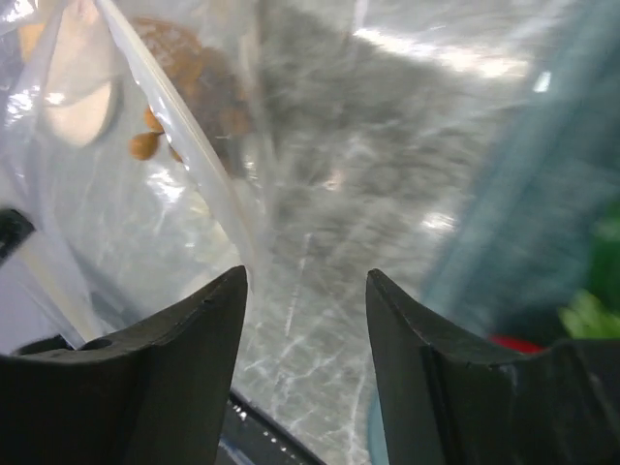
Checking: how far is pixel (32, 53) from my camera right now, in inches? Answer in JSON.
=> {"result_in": 18.6}
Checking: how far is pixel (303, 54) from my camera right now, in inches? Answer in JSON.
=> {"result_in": 10.4}
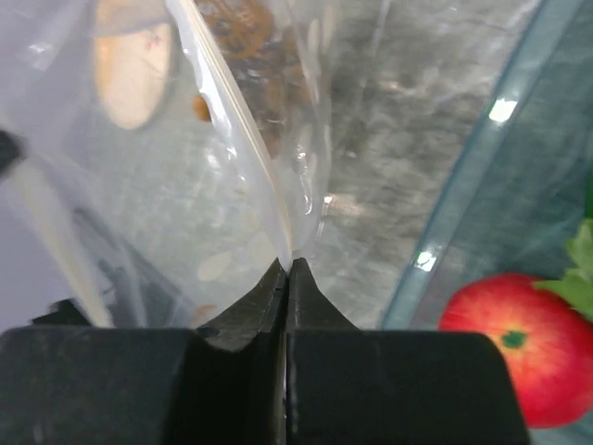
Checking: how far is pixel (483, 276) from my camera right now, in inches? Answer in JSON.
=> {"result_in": 9.7}
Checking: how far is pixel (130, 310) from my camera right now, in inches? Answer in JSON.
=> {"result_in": 20.9}
